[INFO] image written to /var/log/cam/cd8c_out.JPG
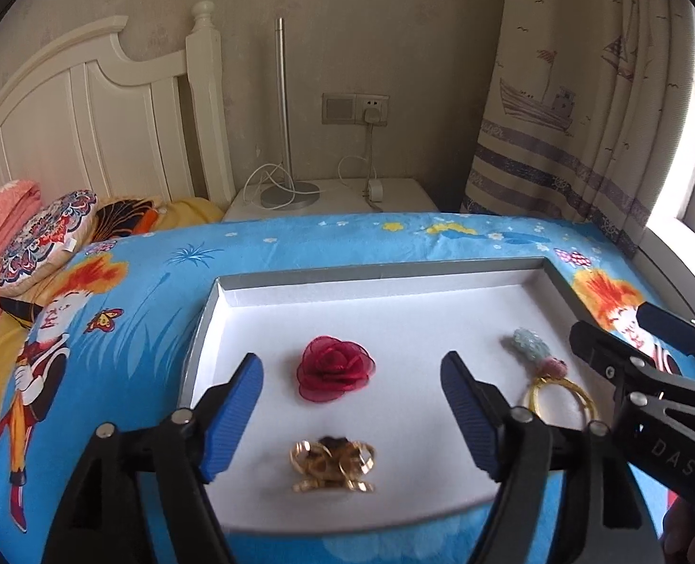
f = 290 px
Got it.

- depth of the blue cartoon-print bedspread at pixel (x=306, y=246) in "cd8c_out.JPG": 0.281m
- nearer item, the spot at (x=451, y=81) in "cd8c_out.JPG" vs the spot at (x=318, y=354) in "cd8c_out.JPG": the spot at (x=318, y=354) in "cd8c_out.JPG"
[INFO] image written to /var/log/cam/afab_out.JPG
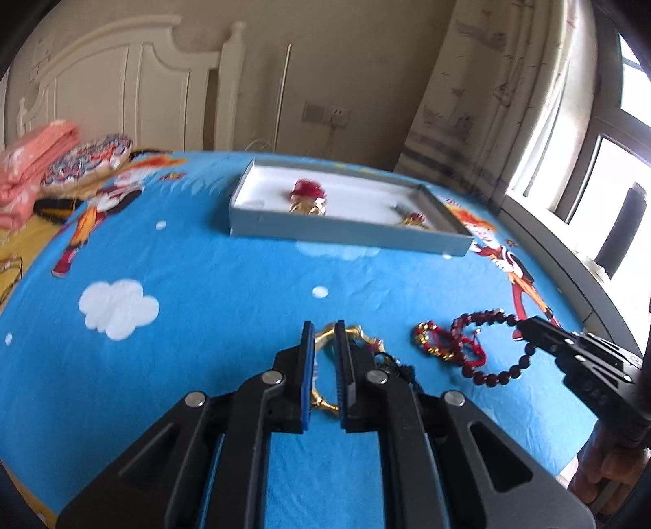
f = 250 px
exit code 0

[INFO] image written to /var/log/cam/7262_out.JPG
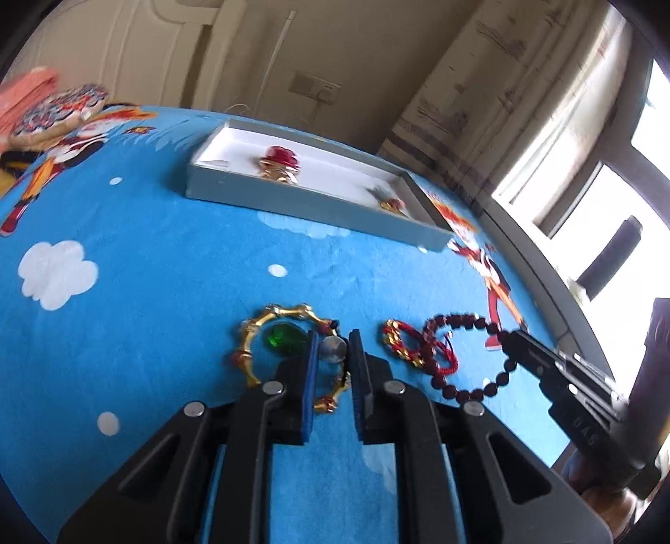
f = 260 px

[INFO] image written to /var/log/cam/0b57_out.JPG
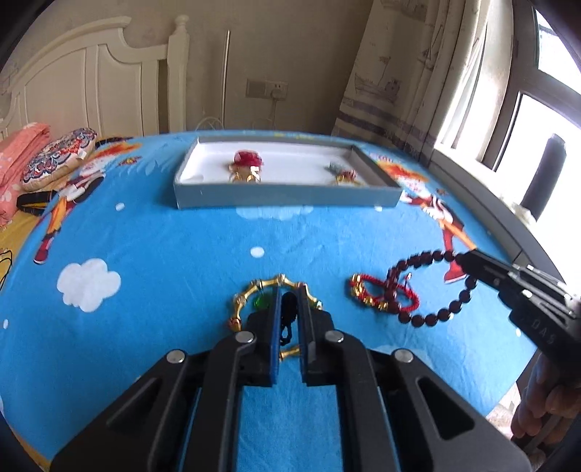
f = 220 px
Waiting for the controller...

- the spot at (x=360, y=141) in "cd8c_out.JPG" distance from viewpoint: 0.746m
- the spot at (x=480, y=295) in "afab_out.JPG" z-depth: 0.249m
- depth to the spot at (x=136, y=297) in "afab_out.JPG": 0.161m
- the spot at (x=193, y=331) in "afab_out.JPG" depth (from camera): 0.155m
